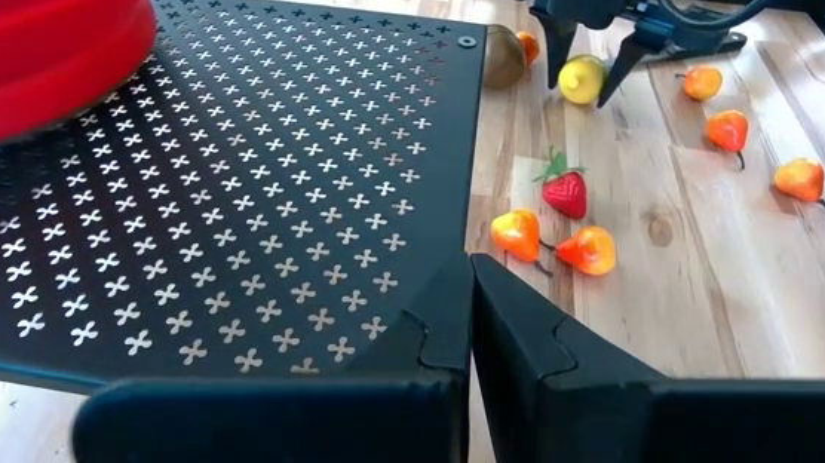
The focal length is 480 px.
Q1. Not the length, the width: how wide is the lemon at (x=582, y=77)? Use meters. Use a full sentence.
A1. In reality, the lemon at (x=582, y=77) is 0.040 meters wide.

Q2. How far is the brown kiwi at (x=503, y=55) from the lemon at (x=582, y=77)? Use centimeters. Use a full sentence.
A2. The Euclidean distance from the brown kiwi at (x=503, y=55) to the lemon at (x=582, y=77) measures 7.4 centimeters.

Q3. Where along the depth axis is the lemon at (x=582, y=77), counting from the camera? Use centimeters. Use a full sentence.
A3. From the lens, the lemon at (x=582, y=77) is about 42.8 centimeters away.

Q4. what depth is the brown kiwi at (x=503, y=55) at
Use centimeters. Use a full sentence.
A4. In camera coordinates, the brown kiwi at (x=503, y=55) has a depth of 44.2 centimeters.

